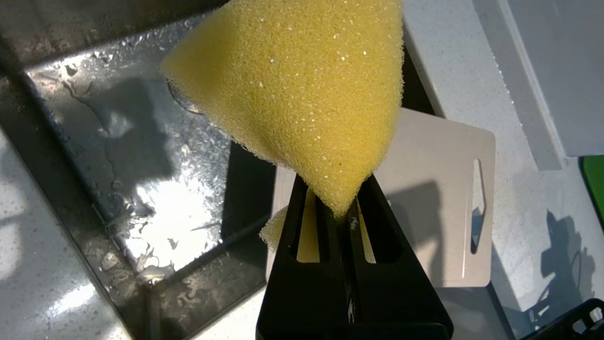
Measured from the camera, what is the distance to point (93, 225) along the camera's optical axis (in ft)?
1.73

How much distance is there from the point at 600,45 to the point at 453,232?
1.025ft

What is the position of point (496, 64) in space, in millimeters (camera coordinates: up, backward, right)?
(169, -560, 312)

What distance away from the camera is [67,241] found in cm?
33.1

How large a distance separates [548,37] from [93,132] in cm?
68.8

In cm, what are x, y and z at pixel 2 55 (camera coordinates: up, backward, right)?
(14.8, -45.3, -38.6)

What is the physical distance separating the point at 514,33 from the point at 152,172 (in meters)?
0.60

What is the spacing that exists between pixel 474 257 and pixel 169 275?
1.583ft

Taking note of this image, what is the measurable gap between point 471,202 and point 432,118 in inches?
5.94

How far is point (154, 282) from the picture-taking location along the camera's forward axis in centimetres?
55.1

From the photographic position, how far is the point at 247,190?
2.094 feet

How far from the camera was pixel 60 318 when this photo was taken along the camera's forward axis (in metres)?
0.32

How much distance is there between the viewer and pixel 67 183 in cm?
51.4

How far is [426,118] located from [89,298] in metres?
0.49

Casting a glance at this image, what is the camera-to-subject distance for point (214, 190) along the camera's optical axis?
616mm

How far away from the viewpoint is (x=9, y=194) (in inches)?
12.41

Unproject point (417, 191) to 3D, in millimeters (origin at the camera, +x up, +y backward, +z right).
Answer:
(-33, -527, 173)

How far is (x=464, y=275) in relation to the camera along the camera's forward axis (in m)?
0.54
